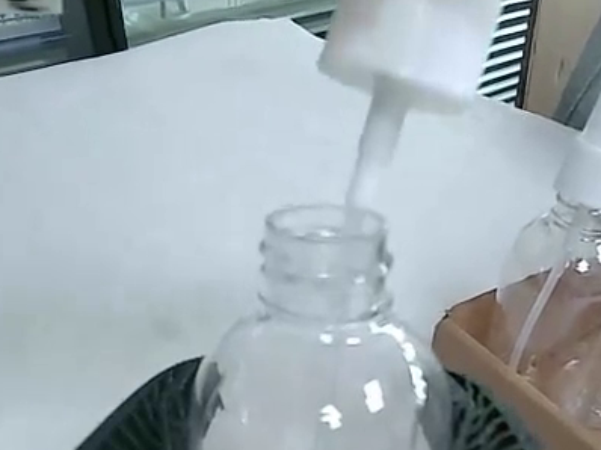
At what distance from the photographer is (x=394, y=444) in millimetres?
106

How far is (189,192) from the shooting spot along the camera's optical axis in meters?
0.453

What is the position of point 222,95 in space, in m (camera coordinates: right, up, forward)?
(-0.067, 0.112, 0.607)

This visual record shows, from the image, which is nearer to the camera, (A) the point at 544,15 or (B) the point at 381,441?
(B) the point at 381,441

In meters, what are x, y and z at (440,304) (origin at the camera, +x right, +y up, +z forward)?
(0.072, -0.041, 0.347)

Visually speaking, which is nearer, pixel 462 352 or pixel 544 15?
pixel 462 352

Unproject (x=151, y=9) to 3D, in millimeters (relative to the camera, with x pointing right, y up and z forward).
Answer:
(-160, 232, 772)

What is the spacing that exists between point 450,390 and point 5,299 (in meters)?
0.298

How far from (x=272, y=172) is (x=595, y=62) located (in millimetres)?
267

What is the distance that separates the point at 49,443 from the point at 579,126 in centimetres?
45.8

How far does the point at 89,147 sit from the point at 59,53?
29.9 cm

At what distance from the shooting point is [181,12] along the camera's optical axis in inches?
30.95

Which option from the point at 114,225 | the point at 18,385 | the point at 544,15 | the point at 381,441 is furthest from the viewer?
the point at 544,15

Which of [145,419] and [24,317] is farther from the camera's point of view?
[24,317]

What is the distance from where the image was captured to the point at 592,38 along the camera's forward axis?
53.2 centimetres

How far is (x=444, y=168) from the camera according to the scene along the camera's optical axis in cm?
48.2

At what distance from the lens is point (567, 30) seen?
3.588 ft

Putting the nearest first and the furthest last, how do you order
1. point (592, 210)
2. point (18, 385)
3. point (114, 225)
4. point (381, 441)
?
point (381, 441) → point (592, 210) → point (18, 385) → point (114, 225)

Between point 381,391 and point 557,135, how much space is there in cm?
47.7

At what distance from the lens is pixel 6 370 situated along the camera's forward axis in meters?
0.310

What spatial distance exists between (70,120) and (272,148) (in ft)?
0.558

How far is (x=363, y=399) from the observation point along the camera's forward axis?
106 mm

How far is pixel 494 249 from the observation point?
39.0cm
